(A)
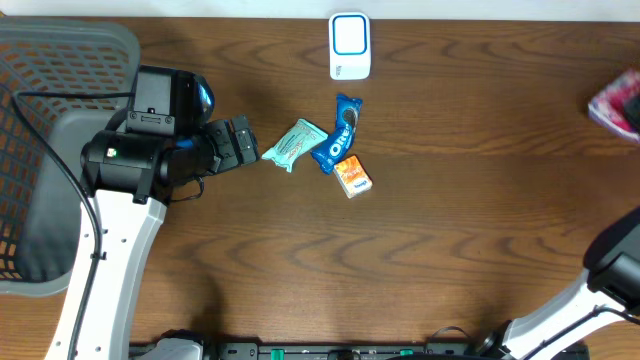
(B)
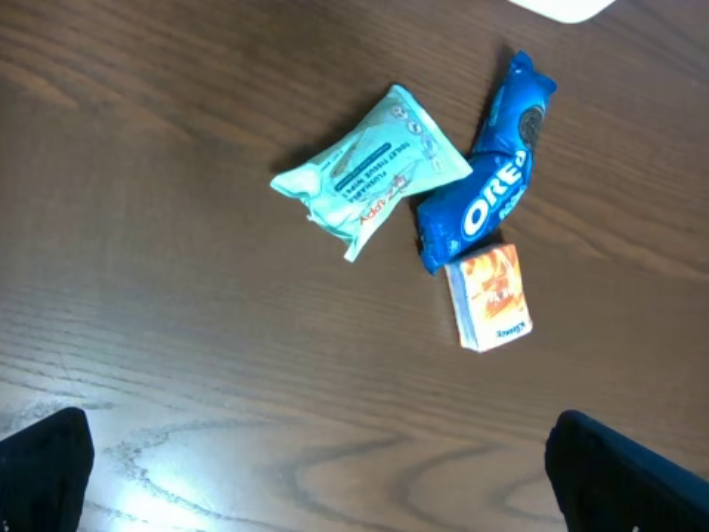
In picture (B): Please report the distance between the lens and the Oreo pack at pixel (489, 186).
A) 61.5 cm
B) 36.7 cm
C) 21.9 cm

B) 36.7 cm

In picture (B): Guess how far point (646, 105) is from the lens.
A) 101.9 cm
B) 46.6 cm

B) 46.6 cm

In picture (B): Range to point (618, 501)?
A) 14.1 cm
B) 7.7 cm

B) 7.7 cm

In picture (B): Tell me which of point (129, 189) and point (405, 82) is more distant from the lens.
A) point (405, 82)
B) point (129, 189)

A) point (405, 82)

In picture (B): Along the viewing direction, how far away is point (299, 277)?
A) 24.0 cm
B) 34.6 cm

B) 34.6 cm

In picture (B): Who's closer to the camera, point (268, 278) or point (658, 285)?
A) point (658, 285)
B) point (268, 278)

B) point (268, 278)

